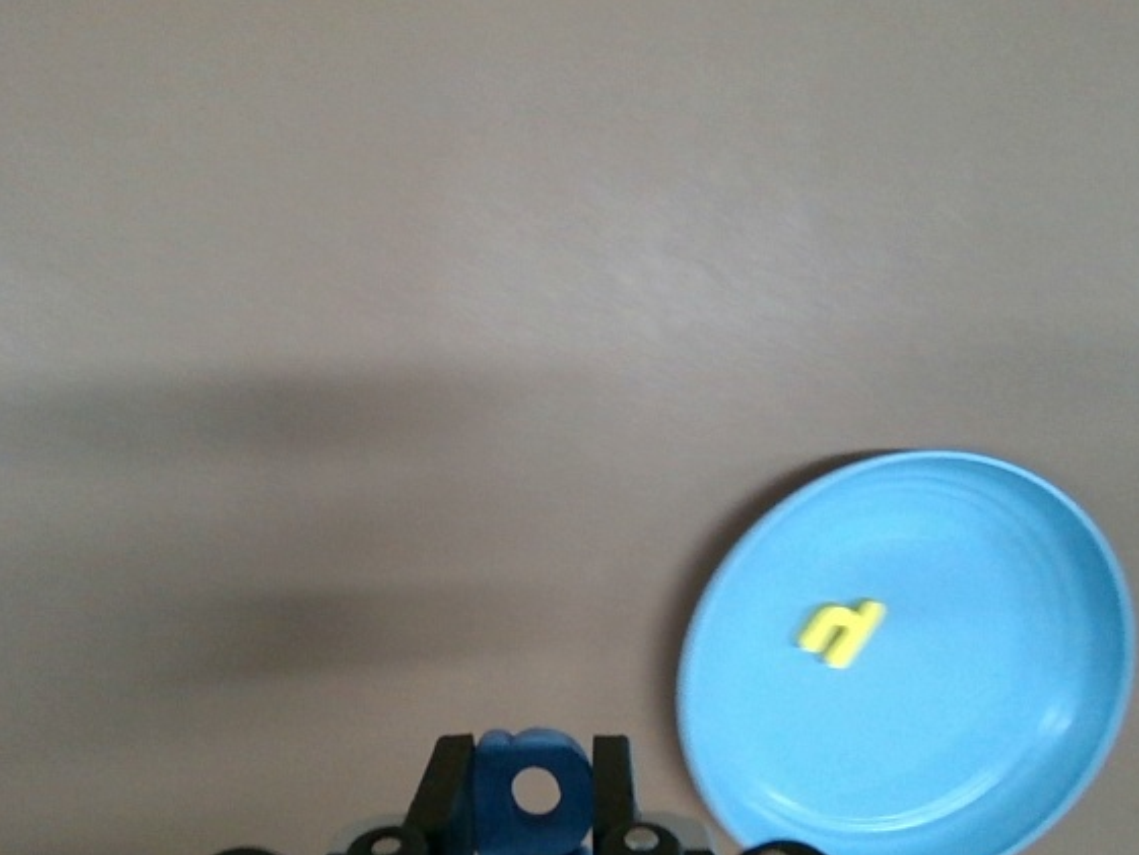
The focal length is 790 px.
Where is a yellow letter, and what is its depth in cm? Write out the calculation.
Location: (839, 630)
Edges: (819, 656), (859, 600)
Size in pixels = √((859 - 819)² + (656 - 600)²) = 69 px
Physical size ≈ 3.0 cm
Distance = focal length · physical size / size in pixels = 790 · 3.0 / 69 = 34.3 cm
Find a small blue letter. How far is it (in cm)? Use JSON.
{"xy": [530, 823], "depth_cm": 15.2}
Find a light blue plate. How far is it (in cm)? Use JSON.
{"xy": [985, 606], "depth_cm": 34.5}
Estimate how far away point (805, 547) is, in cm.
32.8
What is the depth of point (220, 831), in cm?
32.9
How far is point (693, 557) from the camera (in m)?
0.330
